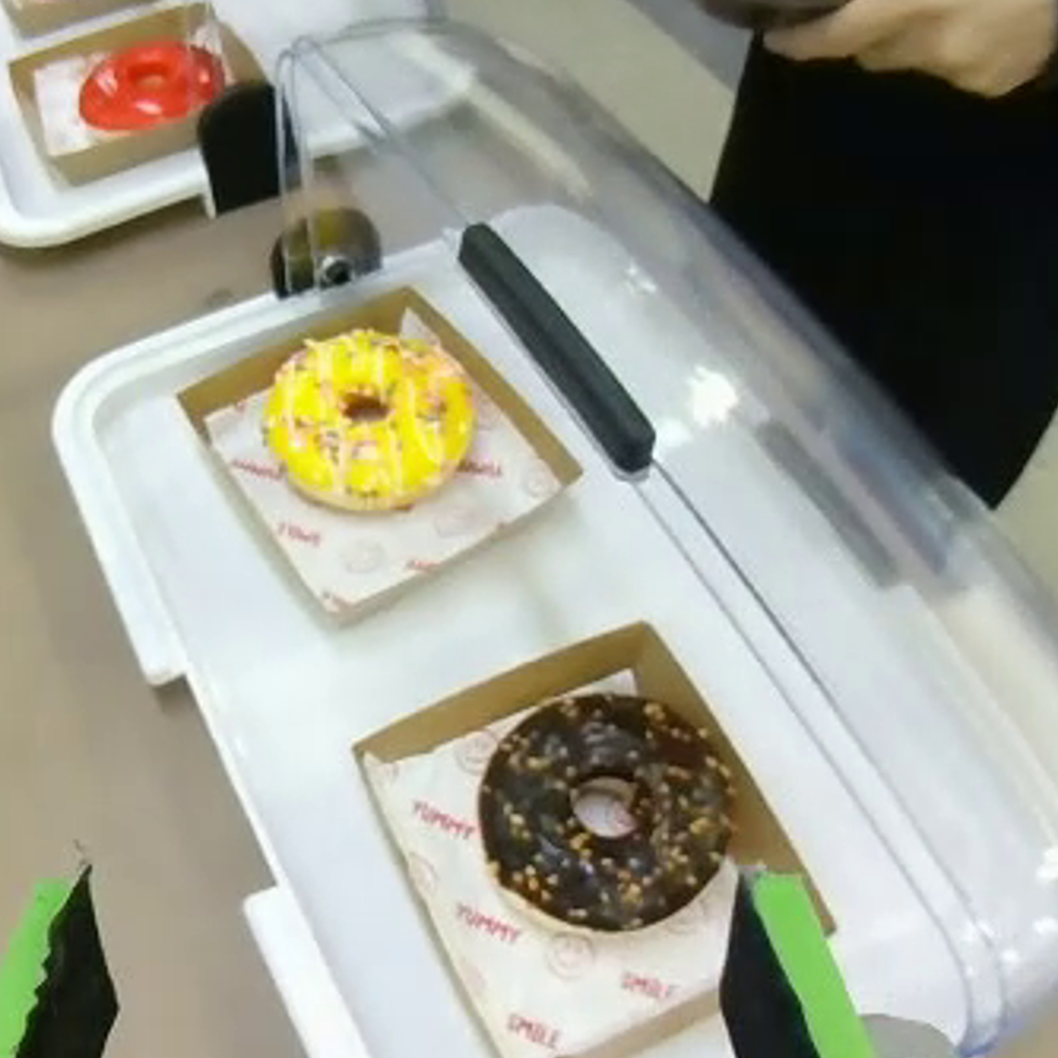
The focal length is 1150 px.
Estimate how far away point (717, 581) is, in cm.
27.7
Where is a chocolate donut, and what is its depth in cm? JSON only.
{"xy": [597, 742], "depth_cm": 41.2}
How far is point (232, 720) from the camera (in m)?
0.455
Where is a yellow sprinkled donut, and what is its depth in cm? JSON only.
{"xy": [372, 410], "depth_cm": 52.1}
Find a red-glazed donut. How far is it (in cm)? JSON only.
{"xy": [147, 83], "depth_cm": 66.0}
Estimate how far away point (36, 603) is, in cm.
49.8
